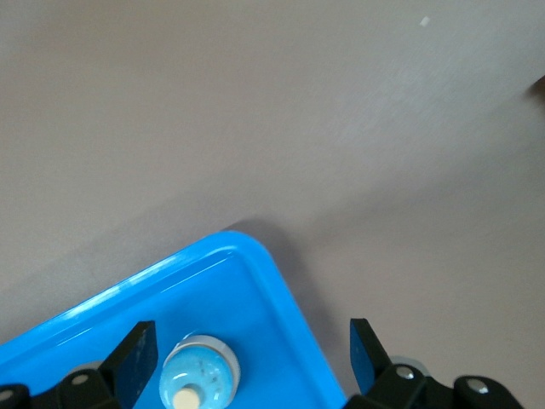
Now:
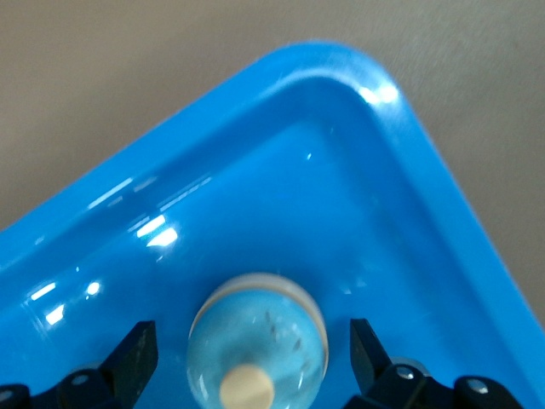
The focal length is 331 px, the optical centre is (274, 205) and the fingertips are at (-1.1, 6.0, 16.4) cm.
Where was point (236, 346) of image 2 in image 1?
[184, 377]
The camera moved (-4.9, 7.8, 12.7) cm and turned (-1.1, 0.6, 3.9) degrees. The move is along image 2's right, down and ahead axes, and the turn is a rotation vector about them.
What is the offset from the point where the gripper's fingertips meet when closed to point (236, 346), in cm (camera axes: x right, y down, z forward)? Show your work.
Same point in image 1: (184, 377)
Lens distortion: small
With the camera's turn undone = (184, 377) rotated by (1.1, -0.6, -3.9) degrees = (193, 375)
Shift in x = 193 - 236 = -43 px
Pixels from centre = 193 - 274 = -81 px
Depth = (focal length * move right - pixels from centre * move ahead) / shift = (331 * (-4.9) - (-81) * 12.7) / (-43) = (-1621.9 - (-1028.7)) / (-43) = -593.2 / (-43) = 13.8 cm
Right of the camera = (x - centre x) * depth / focal length = (236 - 274) * 13.8 / 331 = -1.6 cm
Down from the camera = (y - centre y) * depth / focal length = (346 - 205) * 13.8 / 331 = 5.9 cm
From the fingertips = (right, down, depth) - fingertips = (-1.6, 5.9, 13.8) - (-1.1, 6.0, 16.4) = (-0.5, -0.1, -2.6) cm
If I closed now, would that point be between the fingertips? maybe
